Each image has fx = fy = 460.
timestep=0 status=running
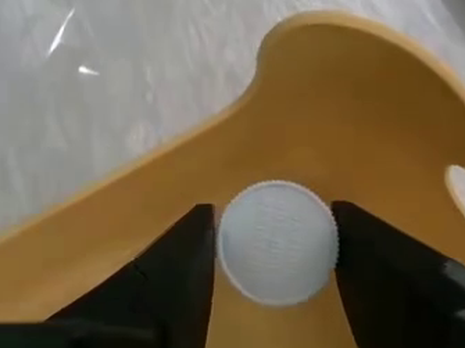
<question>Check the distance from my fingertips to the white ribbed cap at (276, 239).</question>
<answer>16 millimetres</answer>
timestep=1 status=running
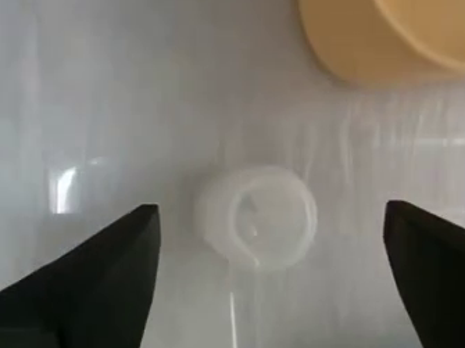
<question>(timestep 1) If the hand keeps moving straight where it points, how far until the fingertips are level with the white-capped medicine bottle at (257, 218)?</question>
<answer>71 millimetres</answer>
